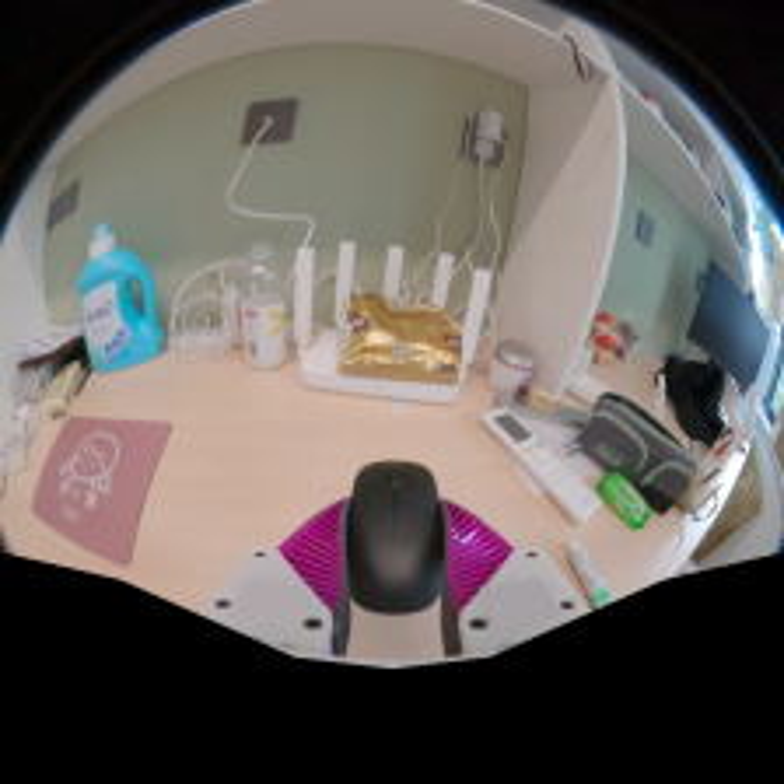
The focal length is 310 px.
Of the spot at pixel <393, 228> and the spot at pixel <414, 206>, the spot at pixel <414, 206> is higher.
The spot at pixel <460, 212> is 25 cm above the table.
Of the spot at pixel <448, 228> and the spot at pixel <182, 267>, the spot at pixel <448, 228> is higher.
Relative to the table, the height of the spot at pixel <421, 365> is 6 cm.
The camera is 26 cm above the table.
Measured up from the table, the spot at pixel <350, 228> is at 20 cm.
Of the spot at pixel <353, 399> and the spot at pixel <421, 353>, the spot at pixel <353, 399> is lower.
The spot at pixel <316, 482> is 0 cm above the table.
